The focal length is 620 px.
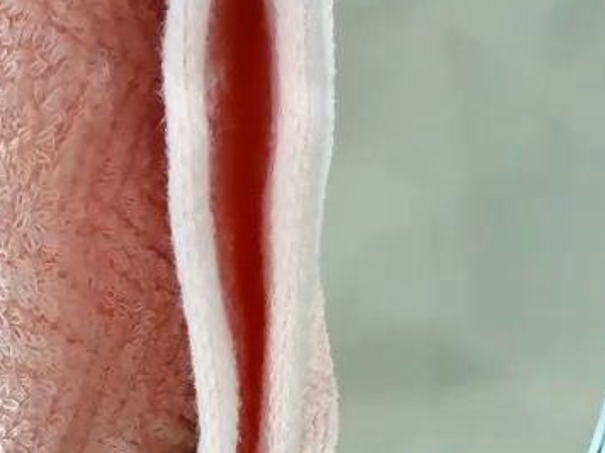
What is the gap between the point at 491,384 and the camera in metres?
0.499

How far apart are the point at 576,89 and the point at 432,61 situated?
0.393 ft

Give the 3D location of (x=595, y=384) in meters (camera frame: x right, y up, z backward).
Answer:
(0.263, -0.133, -0.492)

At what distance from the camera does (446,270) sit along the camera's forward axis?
0.485 metres

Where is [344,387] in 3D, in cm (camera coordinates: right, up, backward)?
(3.6, -13.5, -50.7)

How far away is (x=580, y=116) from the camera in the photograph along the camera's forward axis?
0.458m

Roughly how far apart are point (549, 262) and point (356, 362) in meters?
0.182

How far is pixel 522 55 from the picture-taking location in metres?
0.454

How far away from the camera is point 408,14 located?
455 mm

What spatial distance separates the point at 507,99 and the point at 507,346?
0.202 m

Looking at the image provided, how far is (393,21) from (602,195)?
21.8 centimetres

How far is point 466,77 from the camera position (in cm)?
46.0

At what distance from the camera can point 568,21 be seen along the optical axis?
0.446 metres

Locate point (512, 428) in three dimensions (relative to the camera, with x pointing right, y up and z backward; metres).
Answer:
(0.189, -0.174, -0.504)

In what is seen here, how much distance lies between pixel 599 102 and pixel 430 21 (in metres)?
0.150

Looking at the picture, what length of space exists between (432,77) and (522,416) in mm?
297

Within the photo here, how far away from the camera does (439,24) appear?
0.455m

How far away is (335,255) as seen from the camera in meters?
0.489
